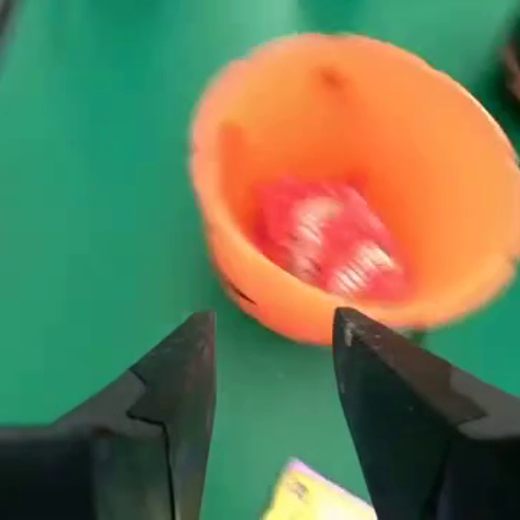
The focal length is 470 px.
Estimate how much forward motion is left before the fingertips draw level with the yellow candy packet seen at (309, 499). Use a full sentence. The along-axis distance from the fingertips to the yellow candy packet seen at (309, 499) works out to 13.3 cm.
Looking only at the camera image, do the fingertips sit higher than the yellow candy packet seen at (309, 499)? Yes.
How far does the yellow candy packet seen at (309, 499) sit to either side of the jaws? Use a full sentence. The lateral offset of the yellow candy packet seen at (309, 499) from the gripper fingertips is 4.3 cm right.
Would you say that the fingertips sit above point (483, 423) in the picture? Yes.
